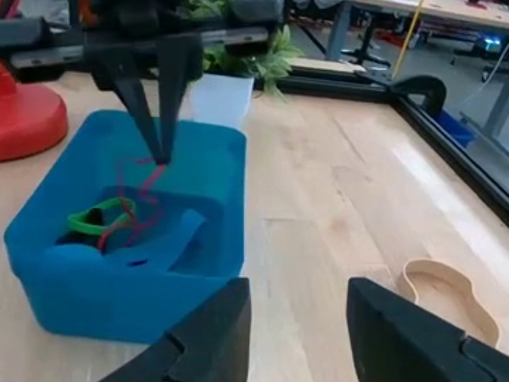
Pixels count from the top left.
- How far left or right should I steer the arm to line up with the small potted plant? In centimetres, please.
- Compared with the fingertips, the small potted plant sits off to the side by 4.3 cm to the left.
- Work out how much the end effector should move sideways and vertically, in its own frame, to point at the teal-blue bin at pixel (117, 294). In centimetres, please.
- In the tool frame, pointing the fingers straight at the teal-blue bin at pixel (117, 294) calls for a shift of 8.4 cm to the left and 7.1 cm down.
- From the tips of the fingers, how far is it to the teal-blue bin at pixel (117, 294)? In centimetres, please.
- The gap between the jaw tips and the teal-blue bin is about 16.6 cm.
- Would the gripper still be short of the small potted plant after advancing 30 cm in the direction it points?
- yes
